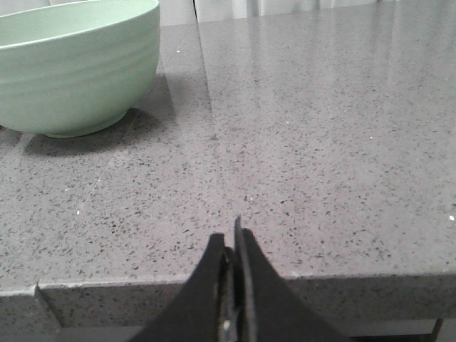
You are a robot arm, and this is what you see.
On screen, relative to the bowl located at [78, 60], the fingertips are lower.
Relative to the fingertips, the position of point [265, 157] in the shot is higher.
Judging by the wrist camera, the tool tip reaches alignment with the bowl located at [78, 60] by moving up.
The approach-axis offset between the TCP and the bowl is 164mm.
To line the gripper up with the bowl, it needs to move 110mm to the left.
